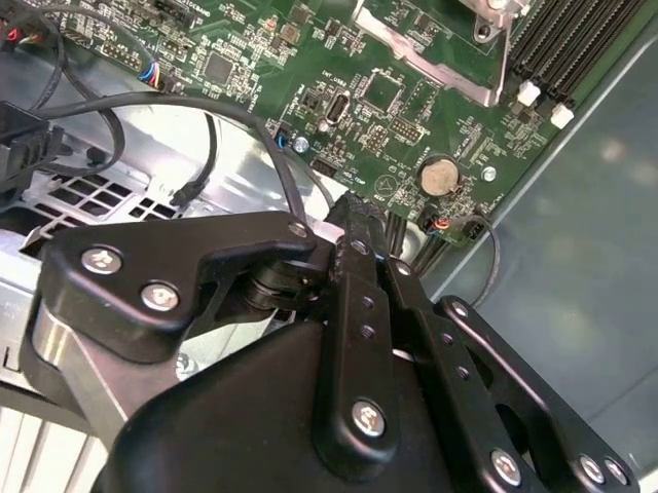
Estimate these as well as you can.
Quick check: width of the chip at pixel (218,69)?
0.5 inches

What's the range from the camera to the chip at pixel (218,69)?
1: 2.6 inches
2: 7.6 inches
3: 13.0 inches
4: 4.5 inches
2: 7.6 inches

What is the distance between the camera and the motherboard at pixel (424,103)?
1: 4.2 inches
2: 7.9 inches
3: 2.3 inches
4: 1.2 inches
2: 7.9 inches

